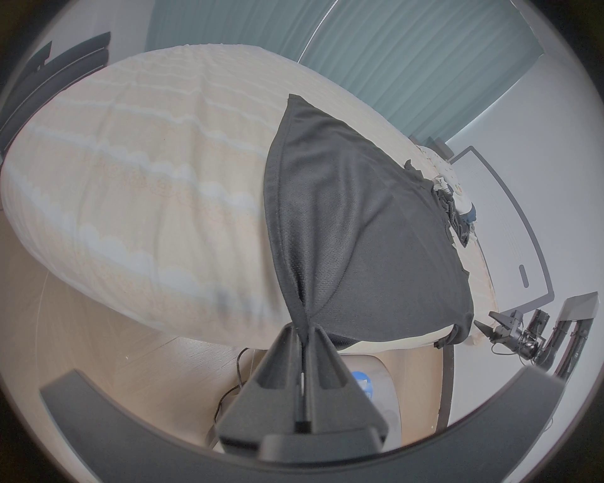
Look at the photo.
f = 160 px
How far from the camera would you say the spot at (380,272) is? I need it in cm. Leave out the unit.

16.7

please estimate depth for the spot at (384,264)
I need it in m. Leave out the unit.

0.175

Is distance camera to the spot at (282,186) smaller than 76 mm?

No.

